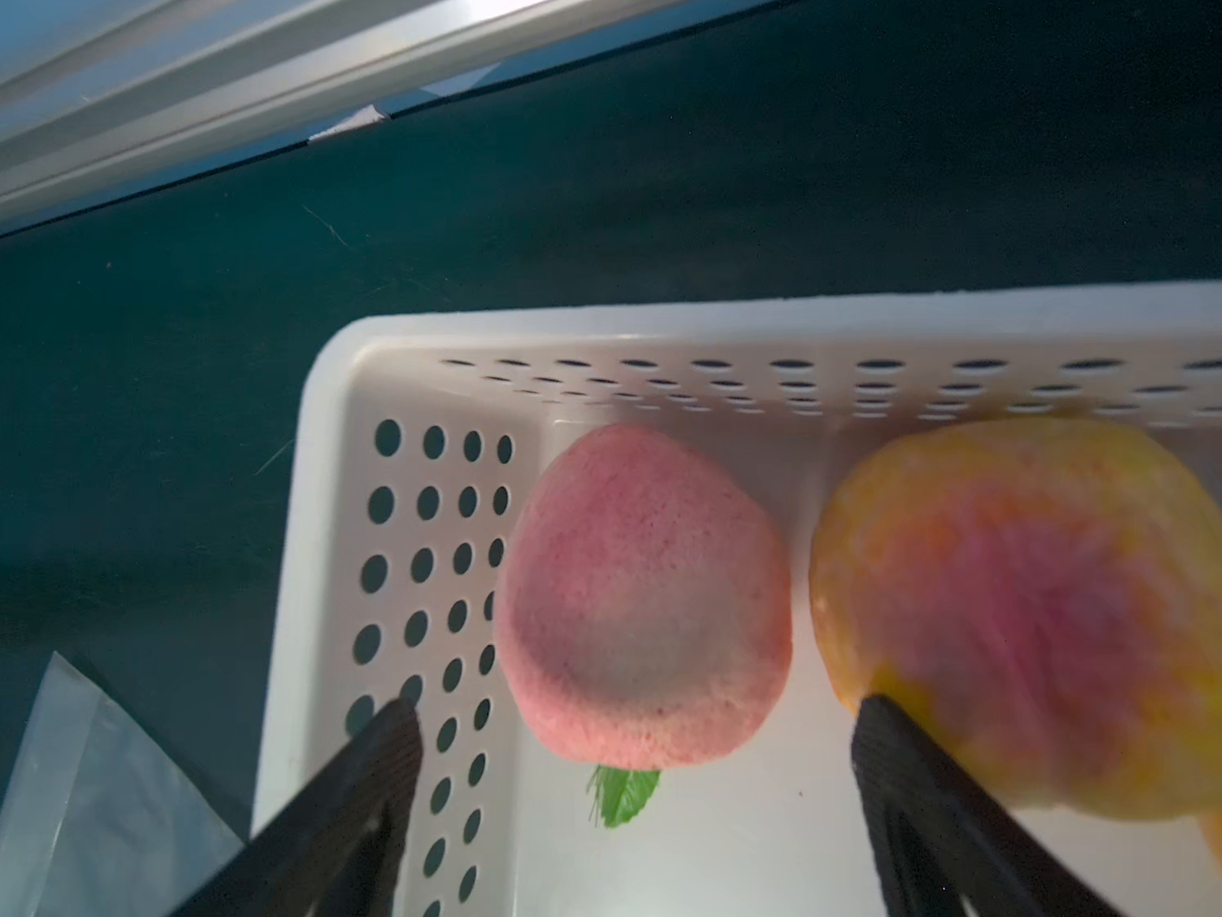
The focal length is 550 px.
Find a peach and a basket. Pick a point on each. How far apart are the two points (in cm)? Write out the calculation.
Peach: pixel (641, 594), depth ≈ 10.7 cm
Basket: pixel (307, 577), depth ≈ 11.6 cm
Difference across the image ≈ 7.1 cm
Depth difference = 11.6 - 10.7 = 0.9 cm
Distance = √(difference across the image² + depth difference²) = √(7.1² + 0.9²) = 7.2 cm
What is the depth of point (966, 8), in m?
0.156
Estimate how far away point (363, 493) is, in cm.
12.3
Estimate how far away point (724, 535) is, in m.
0.111
